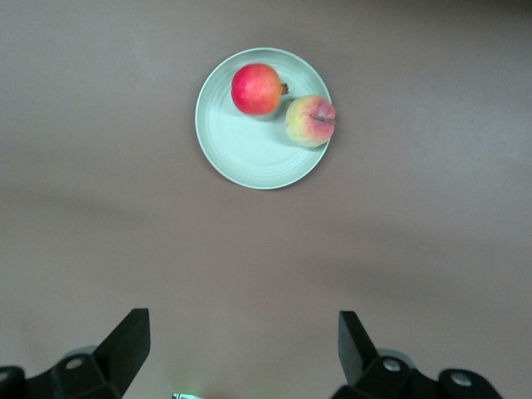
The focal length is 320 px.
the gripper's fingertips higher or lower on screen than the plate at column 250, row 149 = Lower.
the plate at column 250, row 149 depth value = 0.559 m.
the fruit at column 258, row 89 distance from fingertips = 0.350 m.
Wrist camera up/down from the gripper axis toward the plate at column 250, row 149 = Up.
